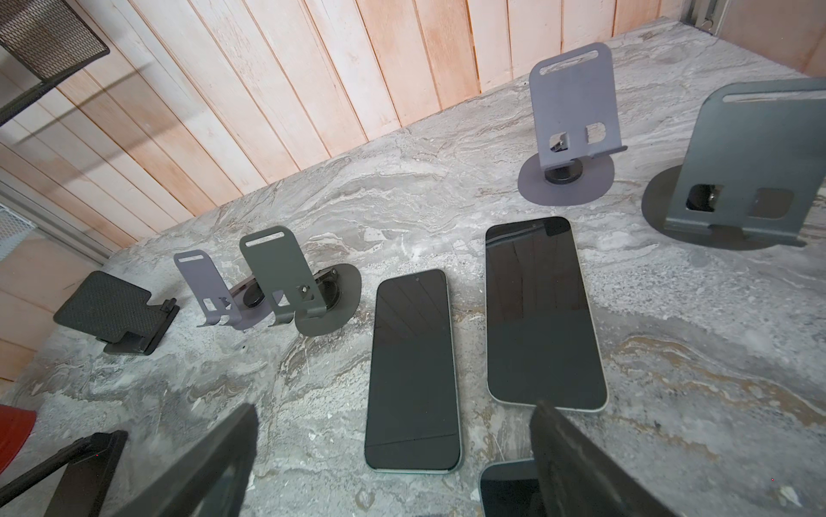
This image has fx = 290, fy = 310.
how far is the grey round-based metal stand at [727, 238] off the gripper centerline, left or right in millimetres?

237 to the right

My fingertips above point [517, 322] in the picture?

no

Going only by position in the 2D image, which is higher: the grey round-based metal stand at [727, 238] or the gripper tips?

the grey round-based metal stand at [727, 238]

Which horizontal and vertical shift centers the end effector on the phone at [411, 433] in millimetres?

15 to the right / 109 down

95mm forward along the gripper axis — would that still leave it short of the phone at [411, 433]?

no

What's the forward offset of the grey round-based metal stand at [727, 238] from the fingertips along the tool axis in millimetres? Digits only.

121

